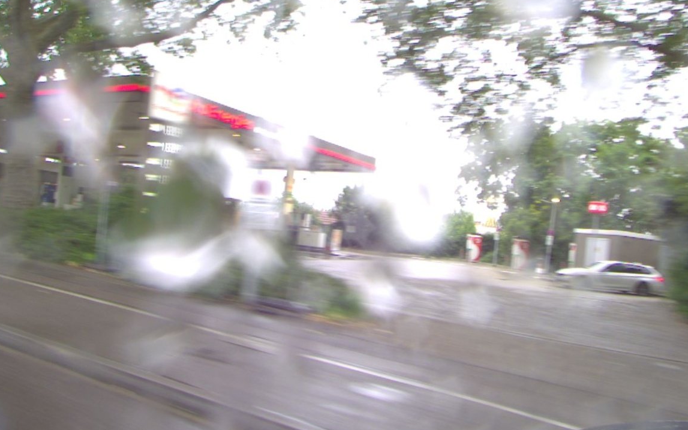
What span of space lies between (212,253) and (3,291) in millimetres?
5762

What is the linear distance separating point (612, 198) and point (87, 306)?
122ft

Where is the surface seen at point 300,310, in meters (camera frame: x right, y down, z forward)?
(-0.68, 1.44, 9.14)

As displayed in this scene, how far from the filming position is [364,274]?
21.9 meters

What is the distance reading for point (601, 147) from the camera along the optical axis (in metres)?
37.7

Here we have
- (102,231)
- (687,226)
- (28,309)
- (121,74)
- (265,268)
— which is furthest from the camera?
(687,226)

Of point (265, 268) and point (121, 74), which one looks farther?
point (121, 74)

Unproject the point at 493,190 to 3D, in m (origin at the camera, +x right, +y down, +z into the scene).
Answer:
(14.84, -2.33, 59.37)

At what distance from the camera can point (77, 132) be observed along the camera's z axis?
30954 mm

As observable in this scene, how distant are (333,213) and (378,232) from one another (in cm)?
410

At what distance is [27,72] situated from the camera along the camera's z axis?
52.6ft

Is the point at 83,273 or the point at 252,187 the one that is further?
the point at 83,273

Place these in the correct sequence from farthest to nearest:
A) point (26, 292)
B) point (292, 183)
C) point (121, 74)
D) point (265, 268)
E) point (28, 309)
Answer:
point (292, 183)
point (121, 74)
point (265, 268)
point (26, 292)
point (28, 309)

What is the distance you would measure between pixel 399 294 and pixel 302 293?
21.2 feet

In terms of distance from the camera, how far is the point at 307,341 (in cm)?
761

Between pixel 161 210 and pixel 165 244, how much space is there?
2.45 feet

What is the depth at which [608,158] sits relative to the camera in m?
37.7

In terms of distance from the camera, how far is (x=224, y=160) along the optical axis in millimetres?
36399

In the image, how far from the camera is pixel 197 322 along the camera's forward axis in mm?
7976

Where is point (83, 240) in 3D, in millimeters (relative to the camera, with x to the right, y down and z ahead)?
(-5913, 547, 13303)

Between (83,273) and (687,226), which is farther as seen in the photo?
(687,226)

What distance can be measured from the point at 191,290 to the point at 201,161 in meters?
28.7

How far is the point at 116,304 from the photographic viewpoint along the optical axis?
8.62 meters
